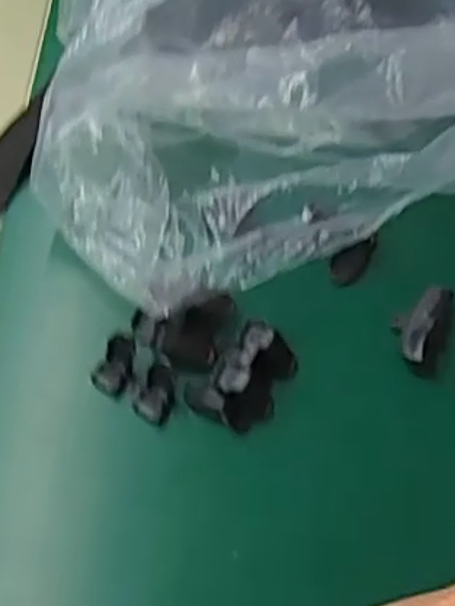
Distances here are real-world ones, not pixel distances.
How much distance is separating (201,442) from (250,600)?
0.064 metres

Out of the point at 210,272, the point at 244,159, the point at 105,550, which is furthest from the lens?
the point at 244,159

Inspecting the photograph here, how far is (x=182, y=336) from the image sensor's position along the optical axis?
37.2 centimetres

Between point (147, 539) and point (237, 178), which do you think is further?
point (237, 178)

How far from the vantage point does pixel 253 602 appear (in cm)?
33.0

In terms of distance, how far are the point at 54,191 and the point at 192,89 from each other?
83 millimetres

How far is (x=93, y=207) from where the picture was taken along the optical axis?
38.2 cm

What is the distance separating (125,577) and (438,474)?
0.453 ft

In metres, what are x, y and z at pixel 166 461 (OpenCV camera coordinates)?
(-0.026, 0.066, 0.353)

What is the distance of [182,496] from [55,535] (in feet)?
0.175

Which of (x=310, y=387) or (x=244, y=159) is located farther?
(x=244, y=159)

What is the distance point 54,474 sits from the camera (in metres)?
0.349

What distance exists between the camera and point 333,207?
397mm

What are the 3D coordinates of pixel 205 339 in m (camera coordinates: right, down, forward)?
(-0.010, 0.016, 0.373)

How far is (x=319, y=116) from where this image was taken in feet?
1.332

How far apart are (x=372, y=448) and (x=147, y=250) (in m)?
0.131

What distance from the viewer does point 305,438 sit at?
36.4 centimetres

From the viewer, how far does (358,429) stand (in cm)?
36.8

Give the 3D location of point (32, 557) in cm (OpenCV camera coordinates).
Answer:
(-7.8, 10.0, 33.1)

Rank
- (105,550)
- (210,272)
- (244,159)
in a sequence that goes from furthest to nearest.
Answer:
(244,159), (210,272), (105,550)

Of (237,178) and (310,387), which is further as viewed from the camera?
(237,178)

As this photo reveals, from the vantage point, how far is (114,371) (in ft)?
1.187
